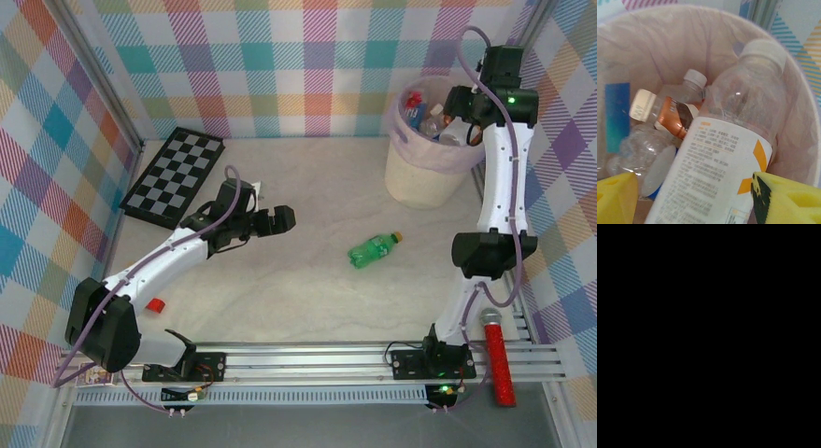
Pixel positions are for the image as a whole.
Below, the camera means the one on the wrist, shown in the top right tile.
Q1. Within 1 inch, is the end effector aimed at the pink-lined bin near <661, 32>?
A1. Nope.

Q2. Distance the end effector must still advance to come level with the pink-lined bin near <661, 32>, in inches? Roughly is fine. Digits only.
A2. 7

